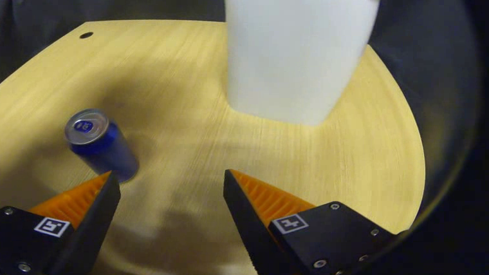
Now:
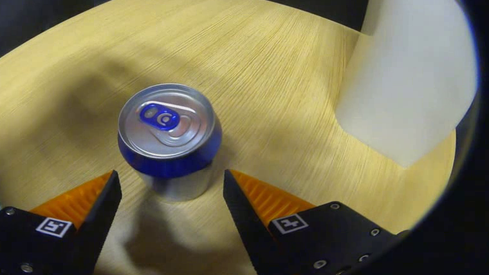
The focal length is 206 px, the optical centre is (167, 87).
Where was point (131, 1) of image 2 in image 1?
[63, 46]
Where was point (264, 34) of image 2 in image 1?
[172, 51]
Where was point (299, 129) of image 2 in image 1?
[208, 117]
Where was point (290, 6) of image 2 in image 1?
[195, 19]
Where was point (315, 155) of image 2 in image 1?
[226, 132]
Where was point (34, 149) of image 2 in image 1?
[23, 179]
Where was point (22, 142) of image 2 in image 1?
[12, 176]
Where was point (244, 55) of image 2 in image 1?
[157, 73]
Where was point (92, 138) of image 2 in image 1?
[62, 159]
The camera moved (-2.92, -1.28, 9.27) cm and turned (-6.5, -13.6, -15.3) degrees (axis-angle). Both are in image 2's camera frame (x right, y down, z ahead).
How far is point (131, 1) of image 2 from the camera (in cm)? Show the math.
In image 1: (63, 46)
Lens distortion: too large to triangulate
Estimated depth: about 50.4 cm
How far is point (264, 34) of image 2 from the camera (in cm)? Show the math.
In image 1: (172, 51)
Lens distortion: too large to triangulate
Estimated depth: about 32.7 cm
